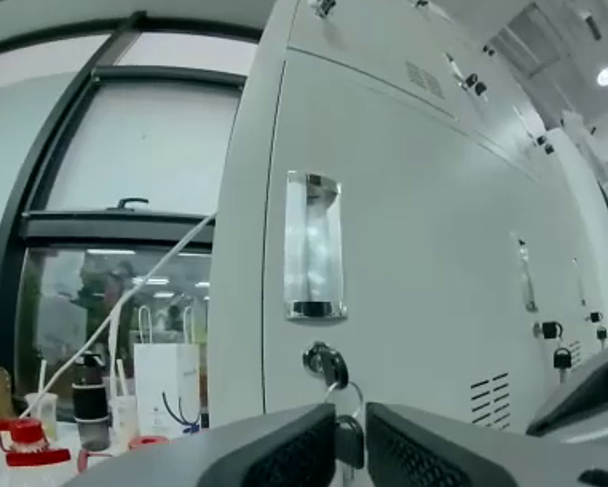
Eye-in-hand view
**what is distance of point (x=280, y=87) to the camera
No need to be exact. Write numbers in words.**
twenty-four centimetres

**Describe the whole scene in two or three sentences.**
A wide-angle view looks up at a bank of pale metal lockers with recessed handles, vents and keys in their locks, while dark gripper jaws reach in from the bottom edge. To the left is a dark-framed window, with bottles, cups with straws and a white paper bag in front of it. Part of the ceiling with a bright light shows at the upper right.

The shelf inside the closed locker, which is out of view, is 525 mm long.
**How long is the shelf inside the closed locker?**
The shelf inside the closed locker is 525 mm long.

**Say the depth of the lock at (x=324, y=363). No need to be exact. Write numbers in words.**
fifteen centimetres

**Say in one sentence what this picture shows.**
A gripper is holding a key that hangs by a ring from another key in the lock of a pale metal locker, with a window and a cluttered surface to the left.

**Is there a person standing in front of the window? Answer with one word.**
No

